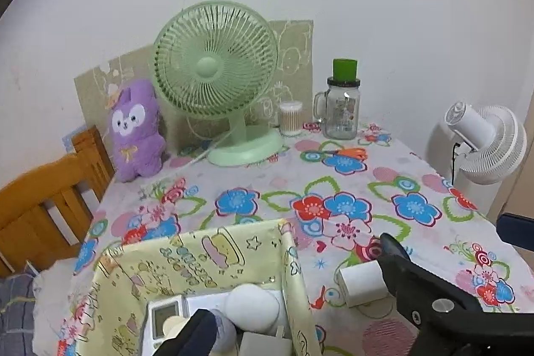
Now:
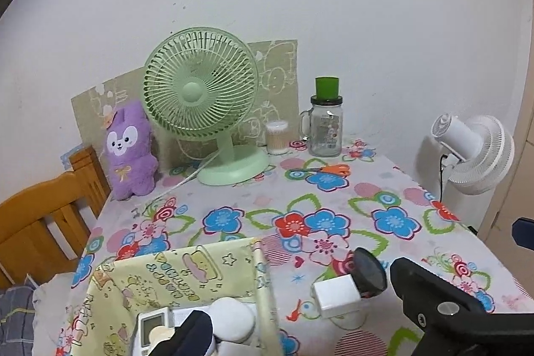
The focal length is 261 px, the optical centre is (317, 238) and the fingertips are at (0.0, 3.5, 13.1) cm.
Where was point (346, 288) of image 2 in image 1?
[372, 274]
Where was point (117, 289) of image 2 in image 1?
[126, 277]
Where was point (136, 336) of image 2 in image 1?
[147, 328]
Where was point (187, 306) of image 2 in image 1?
[203, 294]
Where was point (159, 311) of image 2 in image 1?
[172, 299]
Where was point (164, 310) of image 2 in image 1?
[177, 298]
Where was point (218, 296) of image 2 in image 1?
[238, 283]
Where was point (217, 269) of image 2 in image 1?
[239, 254]
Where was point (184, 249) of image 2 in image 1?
[204, 231]
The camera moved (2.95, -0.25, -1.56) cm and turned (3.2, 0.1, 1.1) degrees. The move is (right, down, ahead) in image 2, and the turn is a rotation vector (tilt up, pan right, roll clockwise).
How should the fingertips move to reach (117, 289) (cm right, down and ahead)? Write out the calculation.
In image 1: (126, 277)
Lens distortion: too large to triangulate
Depth ~ 23.3 cm
Right of the camera ~ -23.3 cm
Down from the camera ~ 5.9 cm
Offset = (right, down, depth) - fingertips = (-23.3, 5.9, 23.3) - (0.0, 3.5, 13.1) = (-23.3, 2.4, 10.2) cm
Would the fingertips close on that exact spot? no
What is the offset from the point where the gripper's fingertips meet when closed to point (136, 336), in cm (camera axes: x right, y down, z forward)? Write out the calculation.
In image 1: (147, 328)
Lens distortion: too large to triangulate
Depth ~ 24.4 cm
Right of the camera ~ -22.0 cm
Down from the camera ~ 11.9 cm
Offset = (right, down, depth) - fingertips = (-22.0, 11.9, 24.4) - (0.0, 3.5, 13.1) = (-22.0, 8.4, 11.3) cm
Would the fingertips close on that exact spot? no
